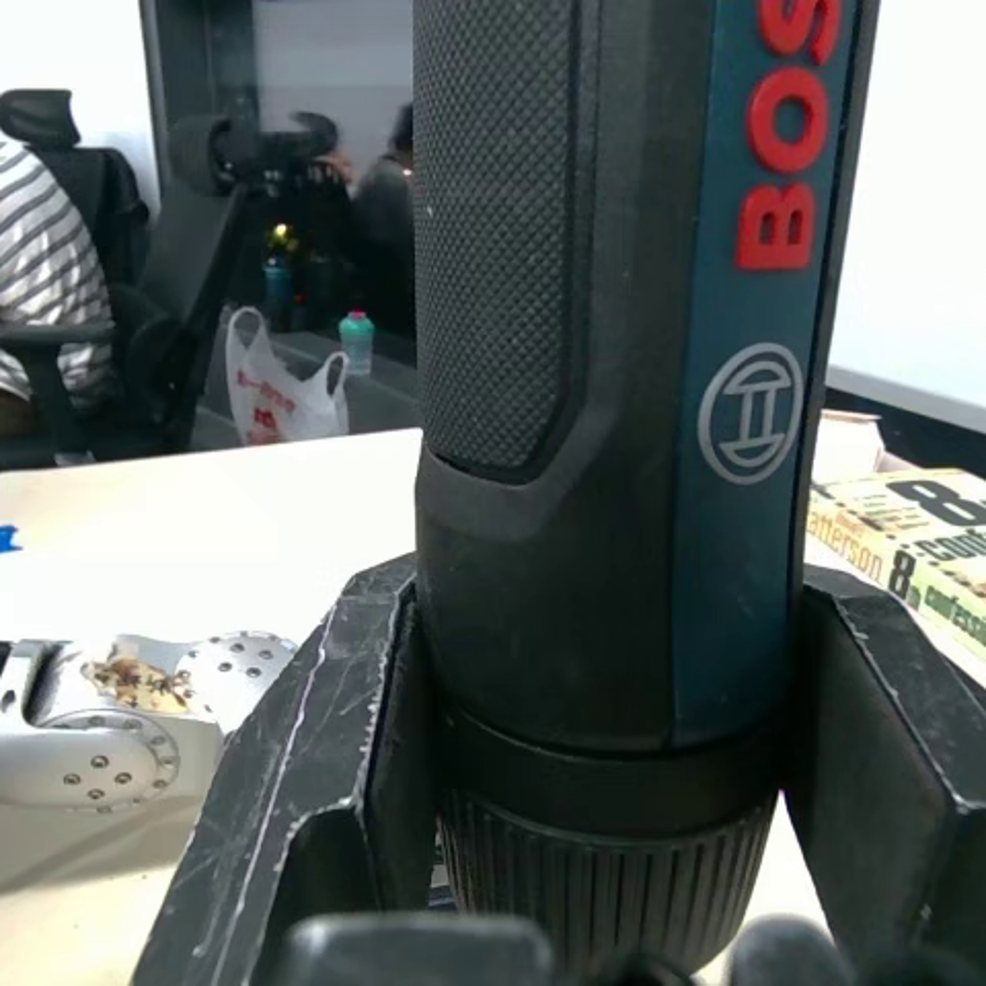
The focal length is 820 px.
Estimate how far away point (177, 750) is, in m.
0.29
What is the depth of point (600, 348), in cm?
6.0
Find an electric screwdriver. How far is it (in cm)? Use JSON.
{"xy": [637, 165], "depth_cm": 5.7}
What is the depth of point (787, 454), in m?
0.07
